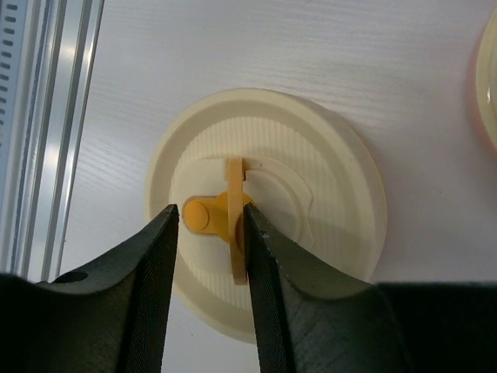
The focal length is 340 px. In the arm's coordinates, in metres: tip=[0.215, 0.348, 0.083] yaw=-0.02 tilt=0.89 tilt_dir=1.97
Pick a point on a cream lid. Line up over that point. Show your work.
Cream lid: pixel (323, 164)
Going straight down, the gripper lands at: (212, 212)
Gap right in the picture ≈ 0.046 m
Gap up in the picture ≈ 0.022 m
Picture right, in the arm's axes = (cos(yaw), sin(yaw)) = (cos(-0.02), sin(-0.02)) = (1.000, -0.020)
Picture up, in the arm's axes = (-sin(yaw), cos(yaw)) = (0.020, 1.000)
Move = gap right * picture right + gap up * picture up = 0.046 * (1.000, -0.020) + 0.022 * (0.020, 1.000) = (0.046, 0.021) m
Goal = tip + move = (0.215, 0.348) + (0.046, 0.021) = (0.261, 0.369) m
Length of the move = sqrt(0.046^2 + 0.021^2) = 0.051 m
Lined up to begin with (within 0.02 m)? 0.051 >= 0.02, so no
